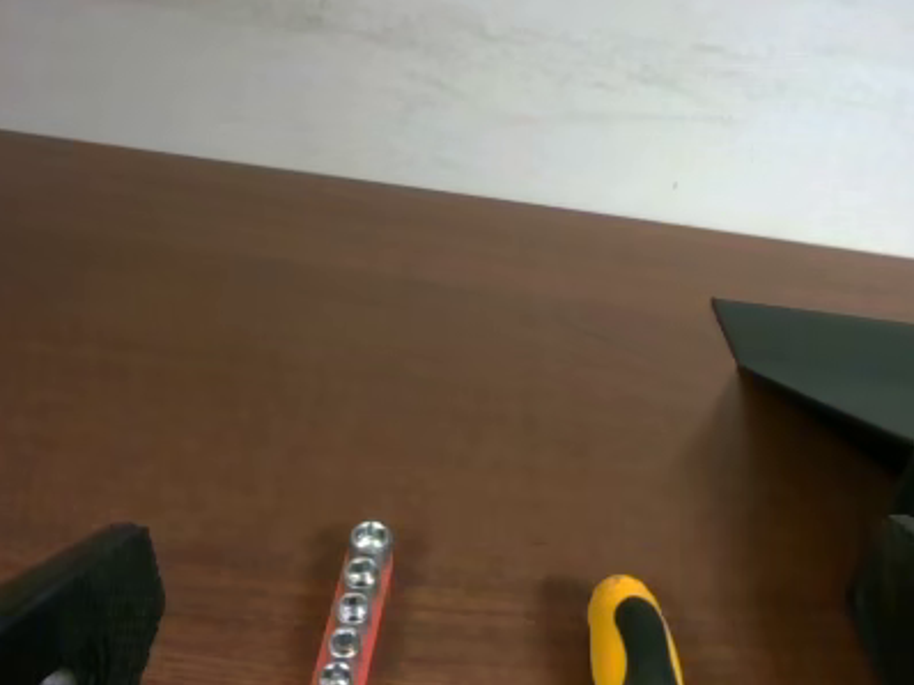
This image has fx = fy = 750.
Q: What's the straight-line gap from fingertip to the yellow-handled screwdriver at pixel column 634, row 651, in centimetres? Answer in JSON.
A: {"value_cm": 17.4}
